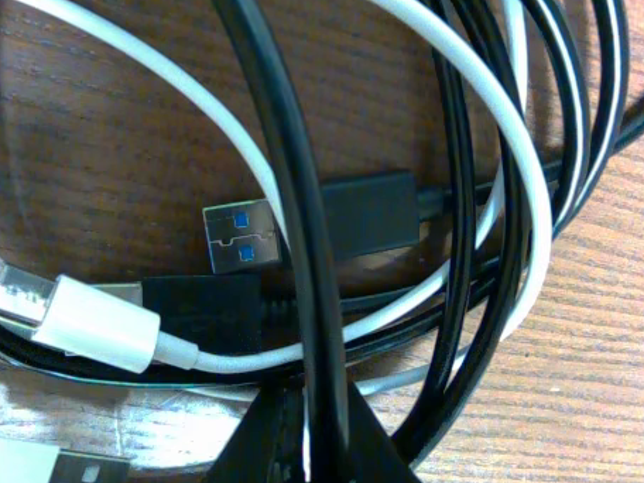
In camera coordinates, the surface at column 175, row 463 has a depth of 98mm.
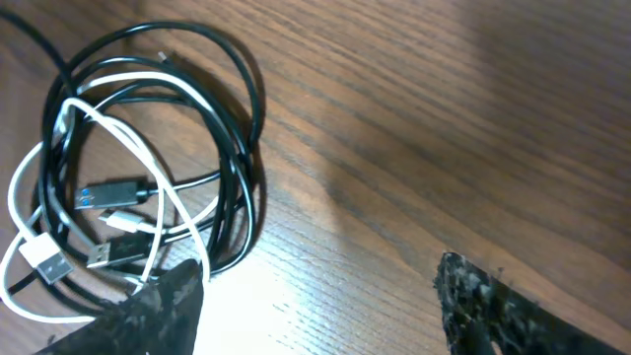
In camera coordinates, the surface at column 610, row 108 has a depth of 162mm.
